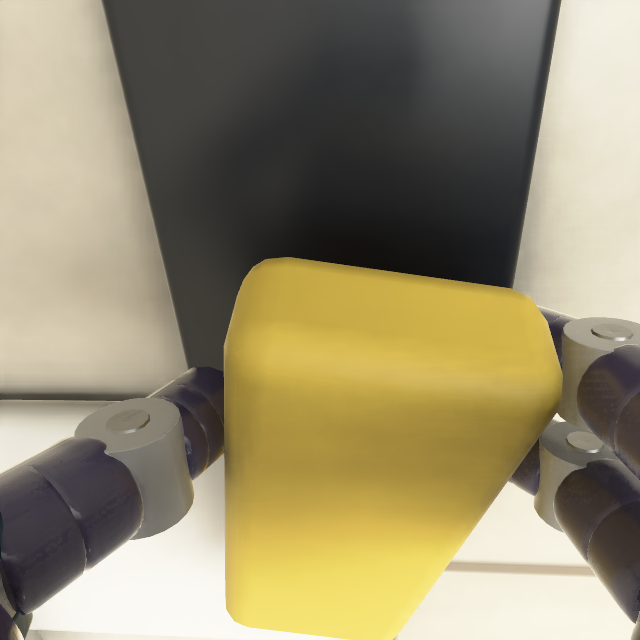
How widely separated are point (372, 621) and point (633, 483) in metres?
0.089

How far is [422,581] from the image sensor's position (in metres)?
0.133

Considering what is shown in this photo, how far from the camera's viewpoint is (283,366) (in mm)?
83

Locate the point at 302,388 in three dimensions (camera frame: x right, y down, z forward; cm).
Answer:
(-0.3, 1.0, 8.5)

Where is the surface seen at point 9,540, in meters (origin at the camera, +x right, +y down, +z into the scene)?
(-0.043, 0.031, 0.078)

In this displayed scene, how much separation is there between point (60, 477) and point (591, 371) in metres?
0.087

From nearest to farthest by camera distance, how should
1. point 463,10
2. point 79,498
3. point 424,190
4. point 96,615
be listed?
point 79,498, point 463,10, point 424,190, point 96,615

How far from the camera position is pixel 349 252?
13.8 centimetres

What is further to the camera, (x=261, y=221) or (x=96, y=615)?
(x=96, y=615)

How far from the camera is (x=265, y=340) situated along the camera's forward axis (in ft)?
0.274

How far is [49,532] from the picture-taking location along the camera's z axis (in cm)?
8.2

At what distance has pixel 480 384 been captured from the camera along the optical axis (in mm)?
84

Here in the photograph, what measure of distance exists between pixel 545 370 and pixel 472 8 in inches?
2.75

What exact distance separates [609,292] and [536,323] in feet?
0.227

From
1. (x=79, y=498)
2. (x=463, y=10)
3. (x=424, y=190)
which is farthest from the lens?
(x=424, y=190)

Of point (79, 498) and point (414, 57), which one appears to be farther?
point (414, 57)

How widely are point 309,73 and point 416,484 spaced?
3.27 inches

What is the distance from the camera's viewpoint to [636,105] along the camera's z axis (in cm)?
12.2

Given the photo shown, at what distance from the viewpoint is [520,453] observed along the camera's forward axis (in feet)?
0.306

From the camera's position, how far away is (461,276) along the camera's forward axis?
13.9 centimetres

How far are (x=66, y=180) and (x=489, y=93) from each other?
0.333 feet

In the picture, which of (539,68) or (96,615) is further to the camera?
(96,615)

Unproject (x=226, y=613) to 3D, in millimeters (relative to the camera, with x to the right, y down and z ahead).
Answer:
(-37, 117, 225)
